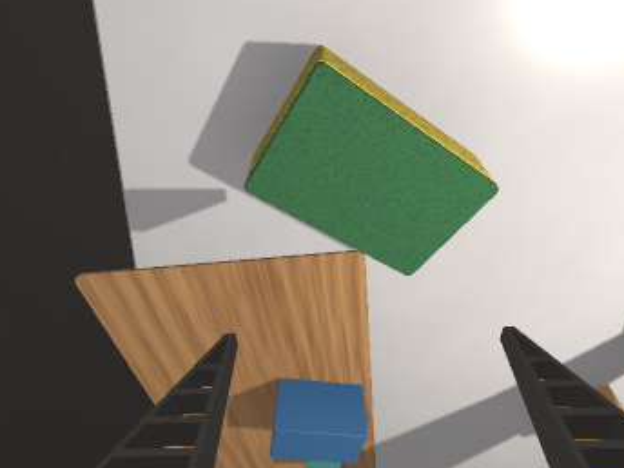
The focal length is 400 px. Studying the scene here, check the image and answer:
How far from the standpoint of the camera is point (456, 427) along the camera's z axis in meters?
0.420

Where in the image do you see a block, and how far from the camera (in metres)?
[318, 421], 0.336 metres

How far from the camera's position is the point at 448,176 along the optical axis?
7.97 inches

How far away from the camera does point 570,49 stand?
204 mm

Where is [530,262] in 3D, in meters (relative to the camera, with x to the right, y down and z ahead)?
(0.160, 0.021, 0.285)

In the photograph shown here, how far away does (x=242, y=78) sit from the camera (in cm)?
21.7

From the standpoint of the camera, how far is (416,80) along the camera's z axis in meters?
0.215

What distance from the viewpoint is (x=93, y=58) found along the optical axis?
42.89 inches

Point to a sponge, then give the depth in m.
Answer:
(367, 167), 0.200 m

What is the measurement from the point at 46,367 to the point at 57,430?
591mm

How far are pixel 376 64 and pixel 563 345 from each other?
29.3 cm

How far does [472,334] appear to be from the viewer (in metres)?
0.332

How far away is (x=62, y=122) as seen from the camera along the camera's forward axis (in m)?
1.191

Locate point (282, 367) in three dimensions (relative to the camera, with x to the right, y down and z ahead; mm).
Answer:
(-26, 120, 357)
